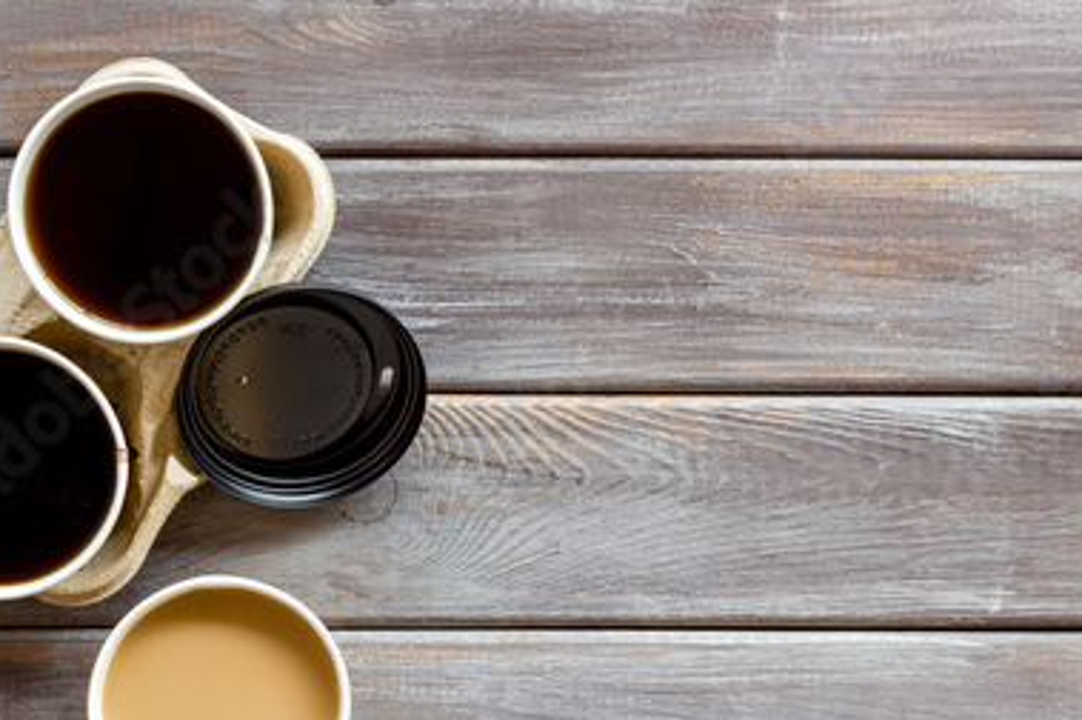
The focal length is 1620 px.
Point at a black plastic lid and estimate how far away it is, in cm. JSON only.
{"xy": [301, 395], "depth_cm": 59.1}
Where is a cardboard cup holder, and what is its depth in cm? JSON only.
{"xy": [141, 364], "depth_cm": 57.8}
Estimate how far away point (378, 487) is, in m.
0.610
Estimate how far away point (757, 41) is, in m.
0.616
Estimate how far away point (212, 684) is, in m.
0.558
